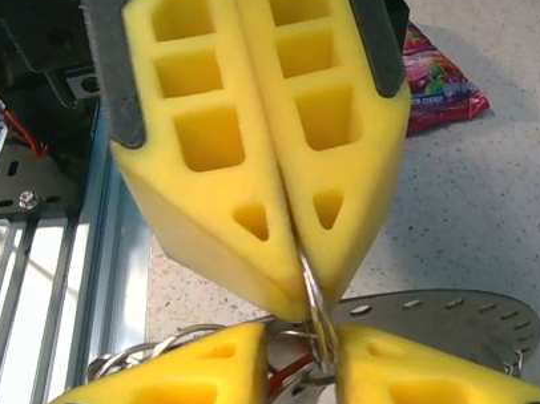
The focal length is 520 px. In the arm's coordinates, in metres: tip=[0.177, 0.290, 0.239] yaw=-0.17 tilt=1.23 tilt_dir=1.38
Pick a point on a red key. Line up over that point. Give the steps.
Red key: at (289, 371)
Going straight down, the gripper lands at: (301, 350)
Gap right in the image: about -0.001 m
Gap up in the image: about 0.003 m
Image right, in the arm's axes = (cos(yaw), sin(yaw)) = (cos(-0.17), sin(-0.17)) = (0.986, -0.169)
Image up, in the arm's axes = (-sin(yaw), cos(yaw)) = (0.169, 0.986)
Move = gap right * image right + gap up * image up = -0.001 * (0.986, -0.169) + 0.003 * (0.169, 0.986) = (0.000, 0.003) m
Goal = tip + move = (0.177, 0.290) + (0.000, 0.003) = (0.177, 0.293) m
Length of the move = sqrt(0.000^2 + 0.003^2) = 0.003 m
Already lined up (within 0.02 m)? 0.003 < 0.02, so yes
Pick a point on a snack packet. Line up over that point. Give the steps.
Snack packet: at (438, 87)
Going straight down, the gripper lands at: (301, 350)
Gap right in the image: about 0.133 m
Gap up in the image: about 0.323 m
Image right, in the arm's axes = (cos(yaw), sin(yaw)) = (cos(-0.17), sin(-0.17)) = (0.986, -0.169)
Image up, in the arm's axes = (-sin(yaw), cos(yaw)) = (0.169, 0.986)
Move = gap right * image right + gap up * image up = 0.133 * (0.986, -0.169) + 0.323 * (0.169, 0.986) = (0.186, 0.296) m
Goal = tip + move = (0.177, 0.290) + (0.186, 0.296) = (0.363, 0.586) m
Length of the move = sqrt(0.186^2 + 0.296^2) = 0.350 m
Already lined up (within 0.02 m)? 0.350 >= 0.02, so no
